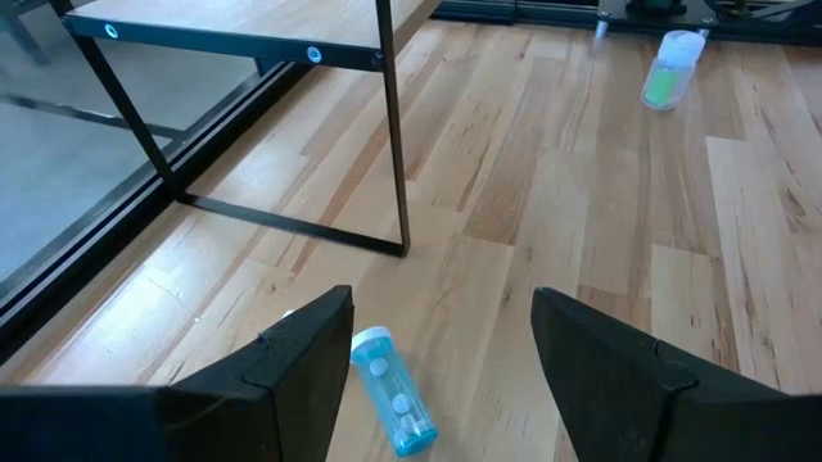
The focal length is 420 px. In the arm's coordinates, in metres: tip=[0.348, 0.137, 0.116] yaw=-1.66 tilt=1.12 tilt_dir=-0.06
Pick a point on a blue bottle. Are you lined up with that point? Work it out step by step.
Blue bottle: pixel (412, 431)
Spot straight below the gripper: (454, 455)
Offset right in the image ≈ -0.019 m
Offset up in the image ≈ 0.007 m
Image right, in the arm's axes = (cos(yaw), sin(yaw)) = (cos(-1.66), sin(-1.66)) = (-0.089, -0.996)
Image up, in the arm's axes = (-sin(yaw), cos(yaw)) = (0.996, -0.089)
Move = offset right × image right + offset up × image up = -0.019 × (-0.089, -0.996) + 0.007 × (0.996, -0.089) = (0.009, 0.018) m
Goal = tip + move = (0.348, 0.137) + (0.009, 0.018) = (0.357, 0.155) m
Length of the move = √(0.009² + 0.018²) = 0.02012 m
Lined up (within 0.02 m)? 0.02012 ≥ 0.02, so no
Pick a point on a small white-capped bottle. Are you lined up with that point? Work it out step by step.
Small white-capped bottle: pixel (683, 42)
Spot straight below the gripper: (454, 455)
Offset right in the image ≈ 0.214 m
Offset up in the image ≈ 0.294 m
Image right, in the arm's axes = (cos(yaw), sin(yaw)) = (cos(-1.66), sin(-1.66)) = (-0.089, -0.996)
Image up, in the arm's axes = (-sin(yaw), cos(yaw)) = (0.996, -0.089)
Move = offset right × image right + offset up × image up = 0.214 × (-0.089, -0.996) + 0.294 × (0.996, -0.089) = (0.274, -0.239) m
Goal = tip + move = (0.348, 0.137) + (0.274, -0.239) = (0.622, -0.102) m
Length of the move = √(0.274² + (-0.239)²) = 0.364 m
Lined up (within 0.02 m)? 0.364 ≥ 0.02, so no
